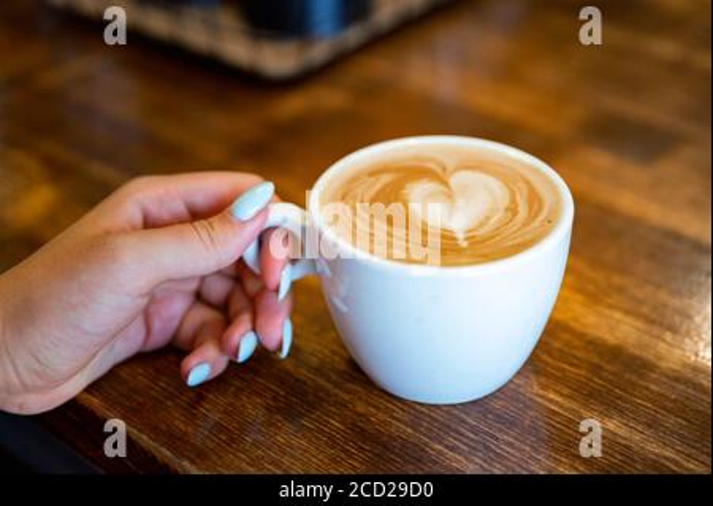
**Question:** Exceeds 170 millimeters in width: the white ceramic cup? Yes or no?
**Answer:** No.

